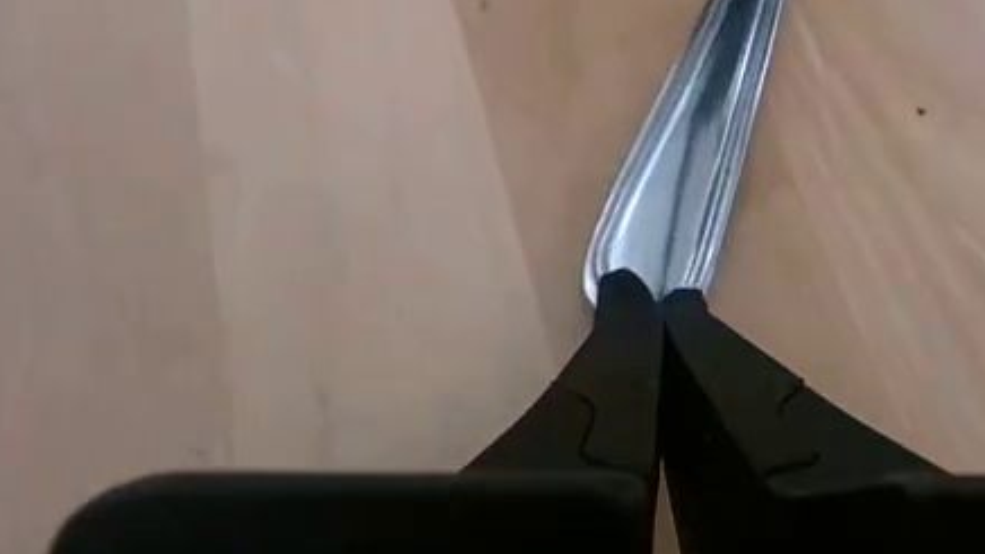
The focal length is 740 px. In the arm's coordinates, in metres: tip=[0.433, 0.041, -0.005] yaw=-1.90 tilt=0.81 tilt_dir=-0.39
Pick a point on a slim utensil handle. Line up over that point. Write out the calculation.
Slim utensil handle: pixel (672, 197)
Where the gripper would land: (667, 320)
Error right in the image ≈ 0.001 m
Error up in the image ≈ 0.019 m
Image right, in the arm's axes = (cos(yaw), sin(yaw)) = (cos(-1.90), sin(-1.90)) = (-0.323, -0.946)
Image up, in the arm's axes = (-sin(yaw), cos(yaw)) = (0.946, -0.323)
Move = error right × image right + error up × image up = 0.001 × (-0.323, -0.946) + 0.019 × (0.946, -0.323) = (0.018, -0.007) m
Goal = tip + move = (0.433, 0.041) + (0.018, -0.007) = (0.451, 0.034) m
Length of the move = √(0.018² + (-0.007)²) = 0.019 m
Lined up before the move (within 0.02 m)? 0.019 < 0.02, so yes
